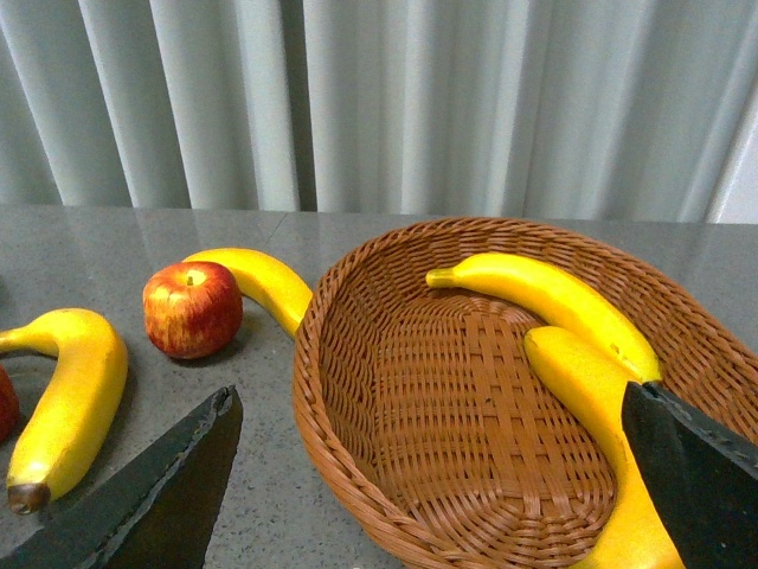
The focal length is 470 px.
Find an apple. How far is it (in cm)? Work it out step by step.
Pixel: (193, 296)
Endpoints: (145, 313), (241, 305)
Apparent size = sqrt((241 - 145)^2 + (313 - 305)^2) = 96 px
True size ≈ 6.8 cm
Distance from the camera = focal length * true size / apparent size = 470 * 6.8 / 96 = 33.3 cm
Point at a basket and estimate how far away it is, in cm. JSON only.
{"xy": [432, 433], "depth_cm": 28.2}
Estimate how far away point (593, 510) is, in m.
0.238
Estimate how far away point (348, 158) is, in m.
0.623
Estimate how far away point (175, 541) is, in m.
0.075
